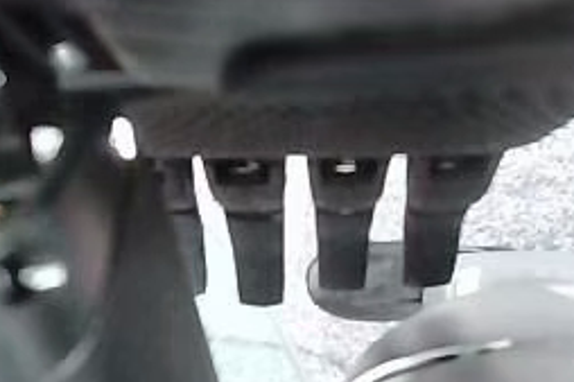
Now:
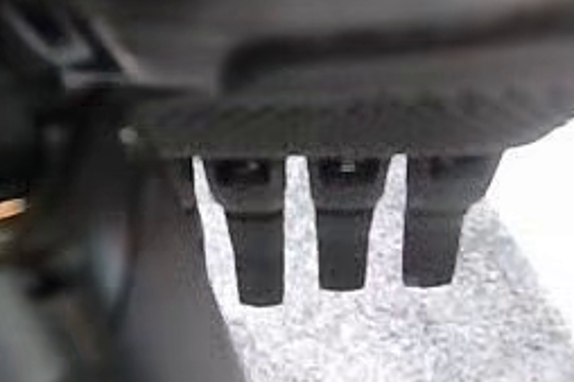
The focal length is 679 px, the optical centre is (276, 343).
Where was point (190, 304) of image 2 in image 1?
on the gripper
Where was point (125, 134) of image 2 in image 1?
on the gripper
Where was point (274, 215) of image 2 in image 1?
on the gripper
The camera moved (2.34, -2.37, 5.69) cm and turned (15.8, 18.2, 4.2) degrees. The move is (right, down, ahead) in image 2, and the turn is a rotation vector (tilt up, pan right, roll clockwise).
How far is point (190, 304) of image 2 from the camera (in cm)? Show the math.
Match in image 1: it moves with the camera, so can't triangulate
Depth by eye ≈ 7.0 cm
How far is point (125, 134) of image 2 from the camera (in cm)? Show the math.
Match in image 1: it moves with the camera, so can't triangulate
Depth by eye ≈ 6.2 cm
